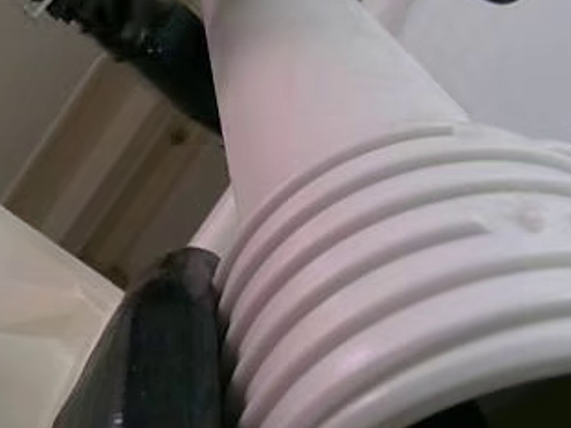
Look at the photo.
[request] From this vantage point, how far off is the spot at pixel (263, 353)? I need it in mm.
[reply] 65
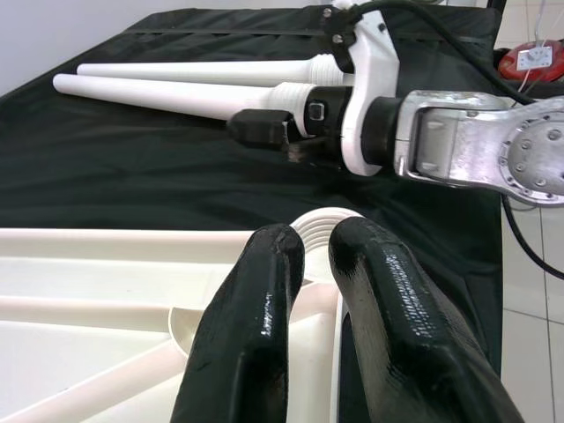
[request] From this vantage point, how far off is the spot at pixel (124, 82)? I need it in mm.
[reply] 435
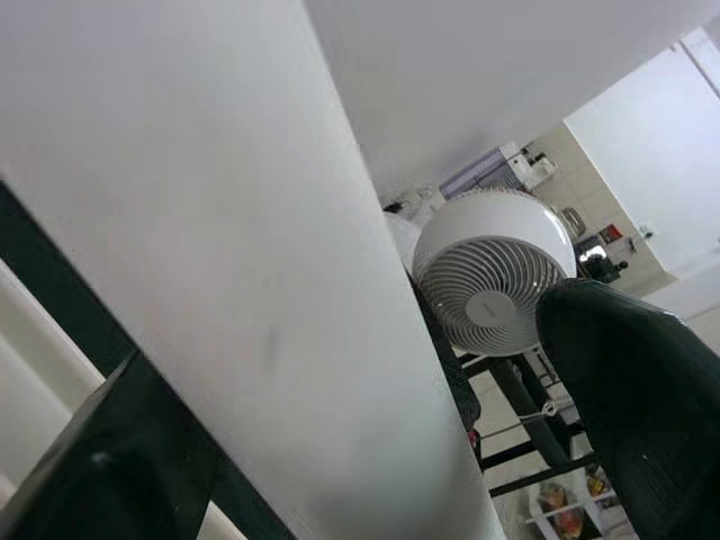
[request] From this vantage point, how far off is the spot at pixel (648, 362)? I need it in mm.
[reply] 65
